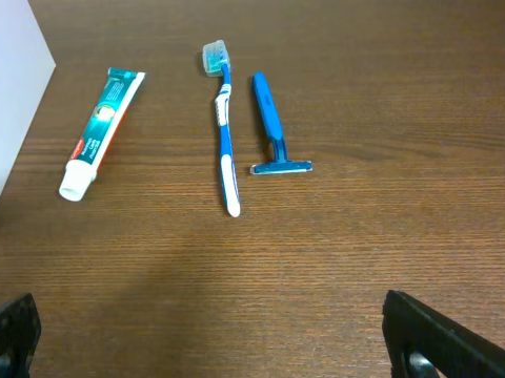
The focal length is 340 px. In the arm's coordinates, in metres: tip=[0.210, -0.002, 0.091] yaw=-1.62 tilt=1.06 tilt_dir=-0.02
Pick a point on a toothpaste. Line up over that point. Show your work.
Toothpaste: at (124, 80)
Going straight down, the gripper lands at: (209, 372)
Error right in the picture ≈ -0.077 m
Error up in the picture ≈ 0.235 m
Picture right, in the arm's axes = (cos(yaw), sin(yaw)) = (cos(-1.62), sin(-1.62)) = (-0.049, -0.999)
Picture up, in the arm's axes = (-sin(yaw), cos(yaw)) = (0.999, -0.049)
Move = error right × picture right + error up × picture up = -0.077 × (-0.049, -0.999) + 0.235 × (0.999, -0.049) = (0.239, 0.065) m
Goal = tip + move = (0.210, -0.002) + (0.239, 0.065) = (0.449, 0.063) m
Distance to move = √(0.239² + 0.065²) = 0.248 m
Lined up before moving (within 0.02 m)? 0.248 ≥ 0.02, so no
